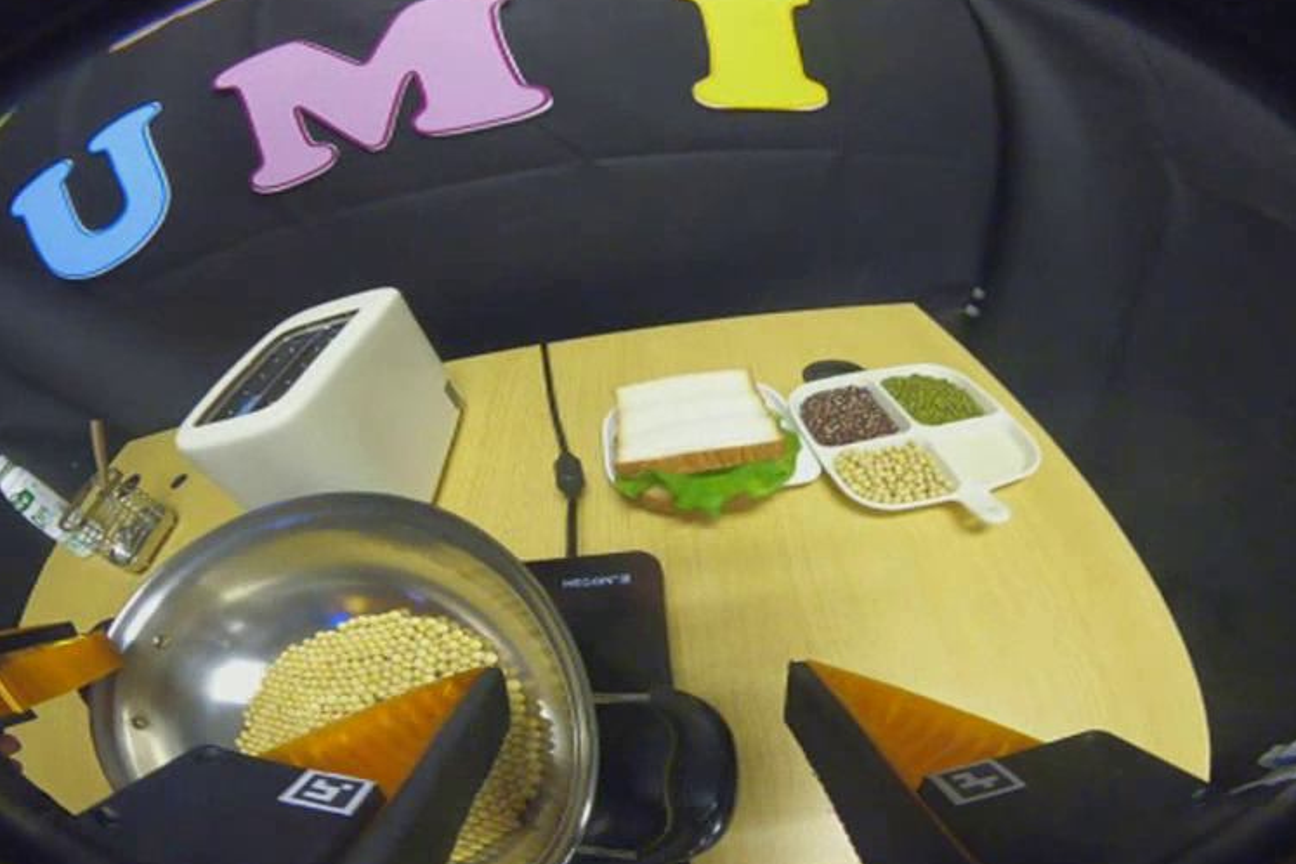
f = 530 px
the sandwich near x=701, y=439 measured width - 0.108m
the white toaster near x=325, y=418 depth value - 0.251m
